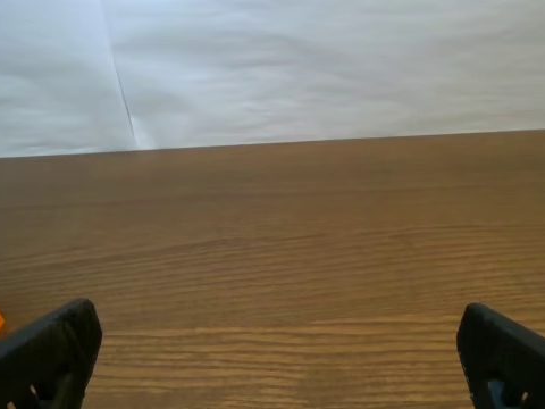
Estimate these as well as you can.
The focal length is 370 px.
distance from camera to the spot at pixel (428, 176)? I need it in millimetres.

515

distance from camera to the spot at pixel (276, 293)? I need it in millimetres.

341

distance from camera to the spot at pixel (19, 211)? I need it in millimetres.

492

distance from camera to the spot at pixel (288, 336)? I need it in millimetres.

300

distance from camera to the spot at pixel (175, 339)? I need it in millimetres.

304

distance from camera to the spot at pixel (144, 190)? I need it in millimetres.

523

